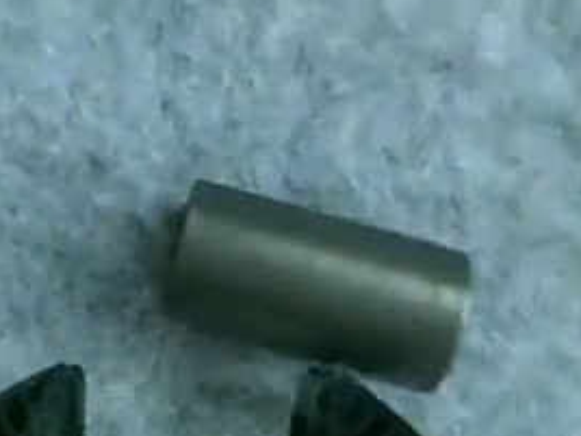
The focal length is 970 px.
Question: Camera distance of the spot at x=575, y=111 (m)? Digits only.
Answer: 0.129

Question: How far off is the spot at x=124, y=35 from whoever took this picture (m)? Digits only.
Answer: 0.125

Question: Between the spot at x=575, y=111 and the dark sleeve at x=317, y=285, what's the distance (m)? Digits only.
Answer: 0.041

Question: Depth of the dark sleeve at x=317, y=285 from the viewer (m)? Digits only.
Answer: 0.116

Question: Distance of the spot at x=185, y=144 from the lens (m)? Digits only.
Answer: 0.126

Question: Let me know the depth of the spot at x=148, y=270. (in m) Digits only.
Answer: 0.128

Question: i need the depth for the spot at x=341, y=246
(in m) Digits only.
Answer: 0.118

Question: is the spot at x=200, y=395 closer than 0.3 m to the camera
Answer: yes

